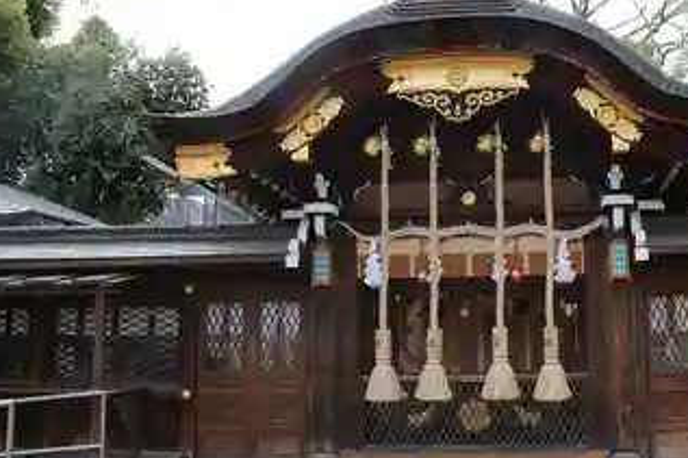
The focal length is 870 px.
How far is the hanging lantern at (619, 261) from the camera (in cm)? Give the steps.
Edge pixels: (618, 237), (619, 280)
Real size ≈ 38.8 cm
Size in pixels = √((619 - 618)² + (280 - 237)²) = 43 px
Depth = focal length · real size / size in pixels = 870 · 38.8 / 43 = 785.0 cm
